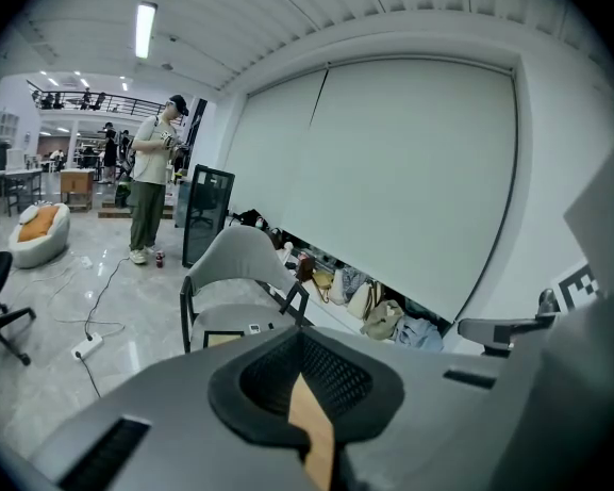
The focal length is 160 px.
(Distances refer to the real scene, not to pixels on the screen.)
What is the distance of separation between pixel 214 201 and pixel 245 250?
91.1 centimetres

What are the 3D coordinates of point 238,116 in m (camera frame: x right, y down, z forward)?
(-1.180, -2.291, 2.242)

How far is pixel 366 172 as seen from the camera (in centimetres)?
113.1

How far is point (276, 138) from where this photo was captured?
1.72 m

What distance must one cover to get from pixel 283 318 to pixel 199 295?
0.93 meters

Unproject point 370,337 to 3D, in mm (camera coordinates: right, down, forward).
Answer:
(391, 555, 857)

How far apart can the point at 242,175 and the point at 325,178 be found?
1.43 meters

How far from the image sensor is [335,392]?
68 mm

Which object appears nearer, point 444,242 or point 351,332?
point 444,242

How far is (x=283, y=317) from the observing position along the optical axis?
74.3cm

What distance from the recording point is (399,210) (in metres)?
1.01

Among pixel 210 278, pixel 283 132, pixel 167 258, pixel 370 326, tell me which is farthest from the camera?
pixel 283 132

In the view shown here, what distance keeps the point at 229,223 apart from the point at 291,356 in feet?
6.91

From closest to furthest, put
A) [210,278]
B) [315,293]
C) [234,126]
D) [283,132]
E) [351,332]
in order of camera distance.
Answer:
[210,278] → [351,332] → [315,293] → [283,132] → [234,126]

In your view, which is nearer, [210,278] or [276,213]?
[210,278]

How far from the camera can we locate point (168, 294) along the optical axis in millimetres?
1018

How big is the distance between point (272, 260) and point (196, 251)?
3.720ft

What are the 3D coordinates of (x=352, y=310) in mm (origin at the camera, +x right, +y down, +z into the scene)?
(315, 443, 1026)

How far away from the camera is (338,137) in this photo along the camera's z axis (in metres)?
1.25

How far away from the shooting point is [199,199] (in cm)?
128.3

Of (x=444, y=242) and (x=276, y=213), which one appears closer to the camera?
(x=444, y=242)

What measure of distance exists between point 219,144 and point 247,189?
120.9 cm

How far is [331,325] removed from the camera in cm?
112.0
